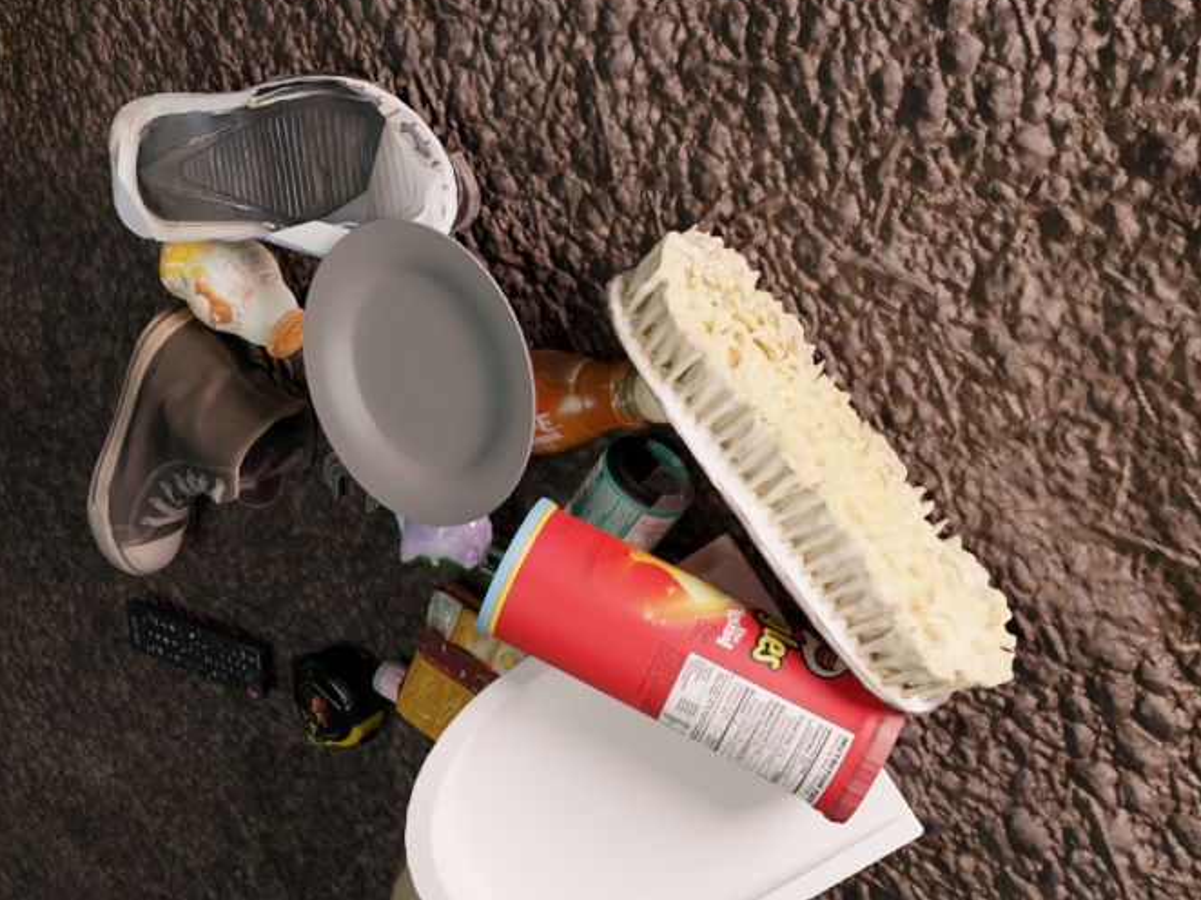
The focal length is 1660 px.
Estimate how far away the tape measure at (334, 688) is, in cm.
117.8
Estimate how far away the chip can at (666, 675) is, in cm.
87.1
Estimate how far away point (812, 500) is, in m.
0.792
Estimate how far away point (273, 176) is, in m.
0.971
